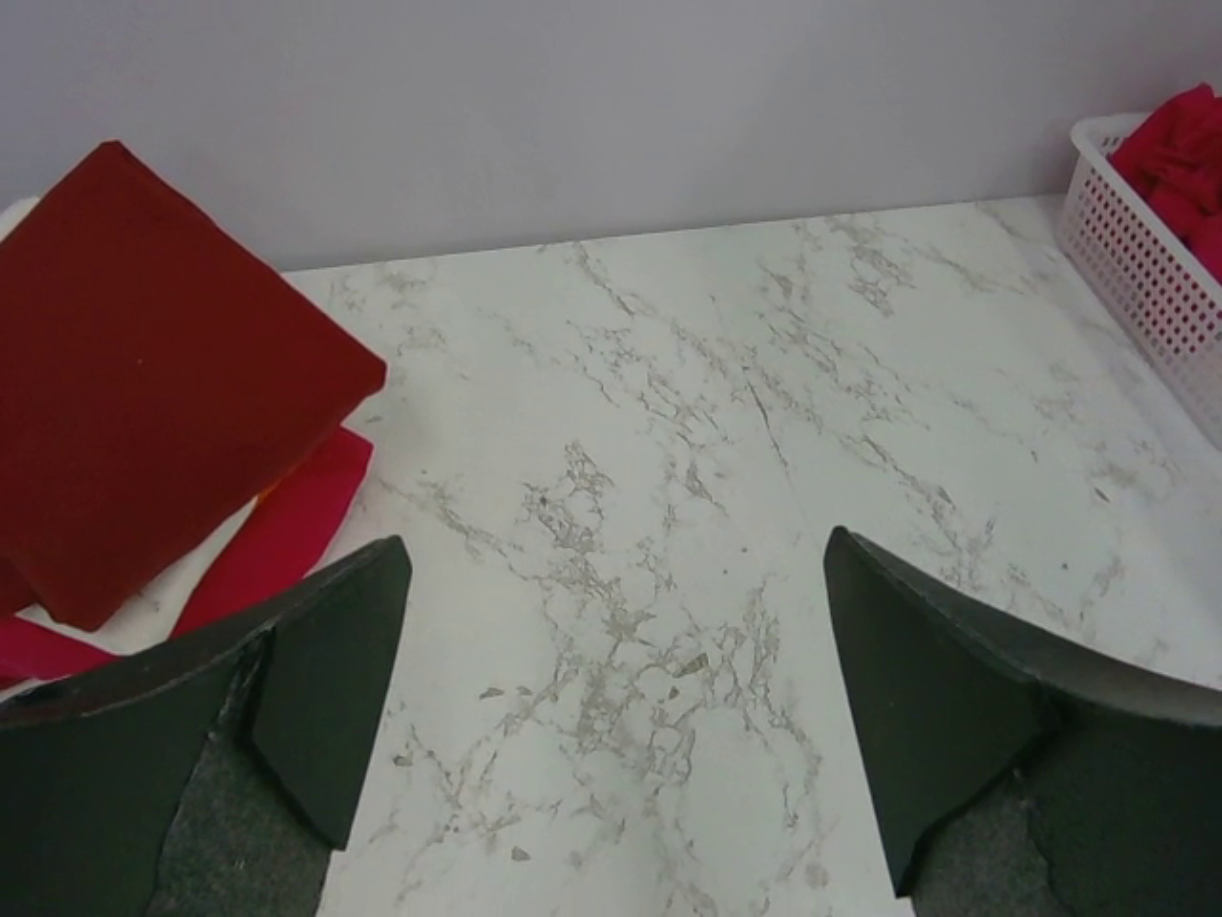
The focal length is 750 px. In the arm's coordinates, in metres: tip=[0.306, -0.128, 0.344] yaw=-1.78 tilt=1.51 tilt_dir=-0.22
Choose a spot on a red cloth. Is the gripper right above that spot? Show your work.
Red cloth: at (172, 377)
Going straight down, the gripper lands at: (574, 842)
Gap right in the picture ≈ -0.220 m
Gap up in the picture ≈ 0.192 m
Picture right, in the arm's axes = (cos(yaw), sin(yaw)) = (cos(-1.78), sin(-1.78)) = (-0.208, -0.978)
Picture up, in the arm's axes = (-sin(yaw), cos(yaw)) = (0.978, -0.208)
Move = gap right × picture right + gap up × picture up = -0.220 × (-0.208, -0.978) + 0.192 × (0.978, -0.208) = (0.234, 0.175) m
Target = tip + move = (0.306, -0.128) + (0.234, 0.175) = (0.540, 0.047) m
Distance to move = √(0.234² + 0.175²) = 0.292 m
Lined up (within 0.02 m)? 0.292 ≥ 0.02, so no
